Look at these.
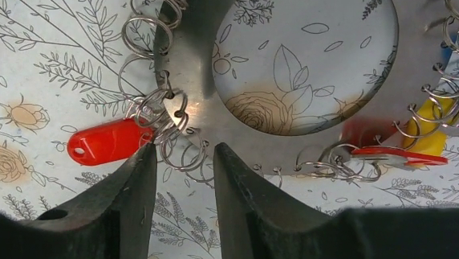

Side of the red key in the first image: left.
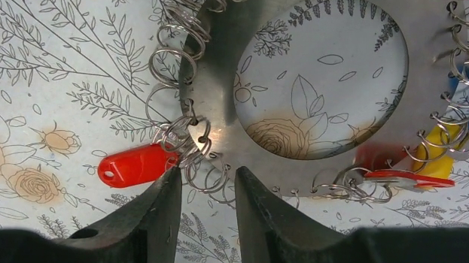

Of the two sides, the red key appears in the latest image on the left.
